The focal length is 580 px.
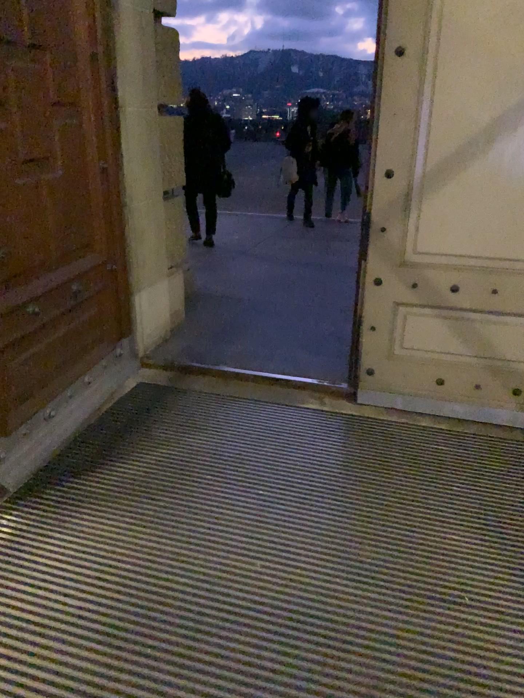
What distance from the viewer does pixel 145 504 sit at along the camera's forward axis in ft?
7.79

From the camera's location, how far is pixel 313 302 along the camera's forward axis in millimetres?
4770

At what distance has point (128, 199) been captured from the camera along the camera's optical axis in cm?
331

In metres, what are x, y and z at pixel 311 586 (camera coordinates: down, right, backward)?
(0.83, 0.17, -1.98)

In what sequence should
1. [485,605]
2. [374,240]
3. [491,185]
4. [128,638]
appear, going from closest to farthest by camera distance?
[128,638] → [485,605] → [491,185] → [374,240]

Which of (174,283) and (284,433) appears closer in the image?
(284,433)

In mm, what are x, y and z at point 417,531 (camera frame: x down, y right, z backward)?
(732, 602, -2234)

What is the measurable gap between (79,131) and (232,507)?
1873 millimetres

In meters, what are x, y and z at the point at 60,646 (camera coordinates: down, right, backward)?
(0.92, -0.60, -1.75)

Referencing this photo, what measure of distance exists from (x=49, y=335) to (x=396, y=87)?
195 centimetres

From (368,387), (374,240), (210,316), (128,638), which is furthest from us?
(210,316)

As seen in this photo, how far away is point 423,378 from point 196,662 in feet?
6.26

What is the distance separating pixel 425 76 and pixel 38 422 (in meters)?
2.33

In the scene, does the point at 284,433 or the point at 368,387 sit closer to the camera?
the point at 284,433

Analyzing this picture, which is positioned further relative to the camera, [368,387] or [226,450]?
[368,387]

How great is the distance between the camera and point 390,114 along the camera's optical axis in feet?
8.85

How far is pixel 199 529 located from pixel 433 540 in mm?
892

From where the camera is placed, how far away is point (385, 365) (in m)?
3.16

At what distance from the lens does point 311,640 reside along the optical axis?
1.77 m

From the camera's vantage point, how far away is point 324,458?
8.88 feet

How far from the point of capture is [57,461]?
2652 mm

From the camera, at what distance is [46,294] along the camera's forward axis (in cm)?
258

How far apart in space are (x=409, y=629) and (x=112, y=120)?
2692mm
